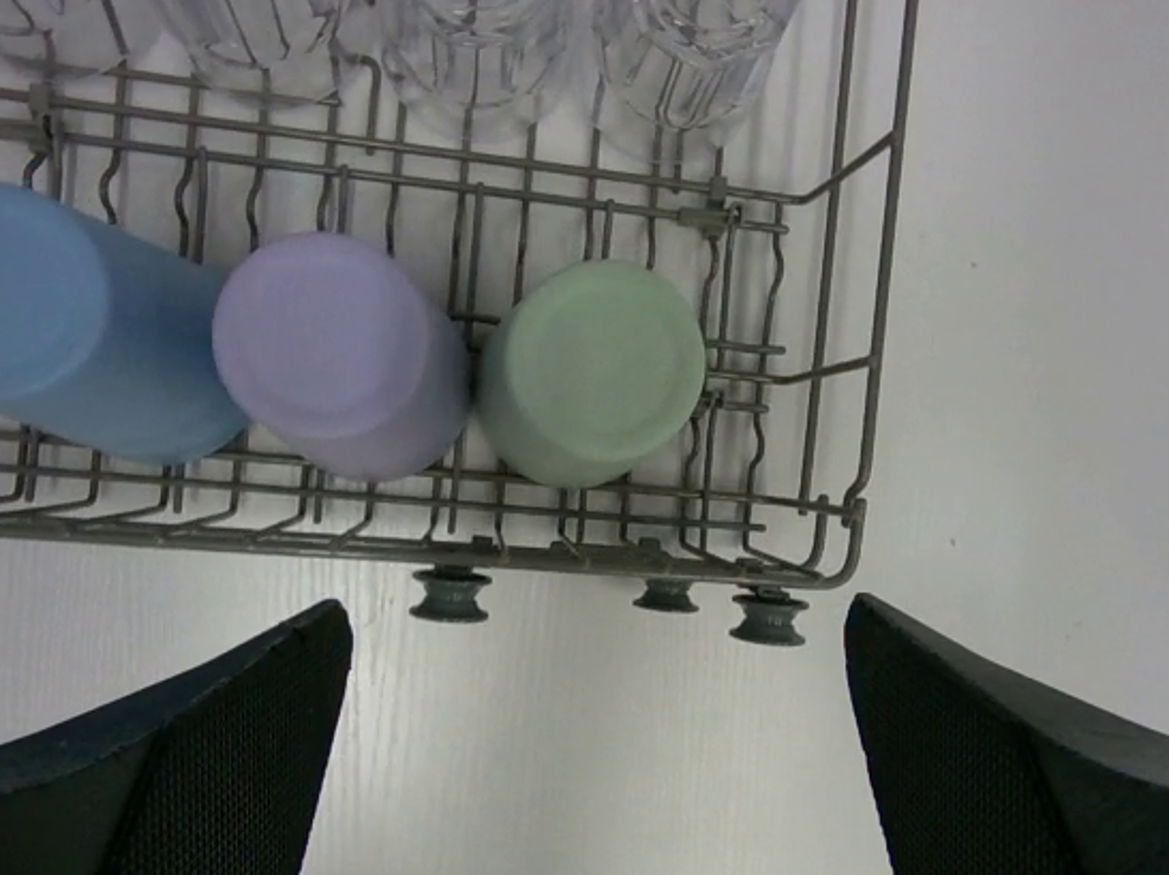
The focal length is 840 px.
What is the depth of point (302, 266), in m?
0.234
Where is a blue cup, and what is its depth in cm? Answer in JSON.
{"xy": [52, 319], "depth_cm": 22.5}
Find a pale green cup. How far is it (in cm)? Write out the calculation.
Pixel: (594, 369)
Endpoints: (528, 295), (651, 452)
Apparent span = √((651 − 528)² + (452 − 295)²) = 199 px
Actual span ≈ 5.8 cm
Depth = focal length × actual span ÷ apparent span = 840 × 5.8 ÷ 199 = 24.5 cm
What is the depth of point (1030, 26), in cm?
40.5
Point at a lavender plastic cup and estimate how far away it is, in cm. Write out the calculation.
Pixel: (337, 356)
Endpoints: (272, 429), (414, 287)
Apparent span = √((414 − 272)² + (429 − 287)²) = 201 px
Actual span ≈ 5.7 cm
Depth = focal length × actual span ÷ apparent span = 840 × 5.7 ÷ 201 = 23.8 cm
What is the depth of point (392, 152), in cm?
36.7
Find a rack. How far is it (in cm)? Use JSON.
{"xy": [703, 516], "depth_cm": 39.4}
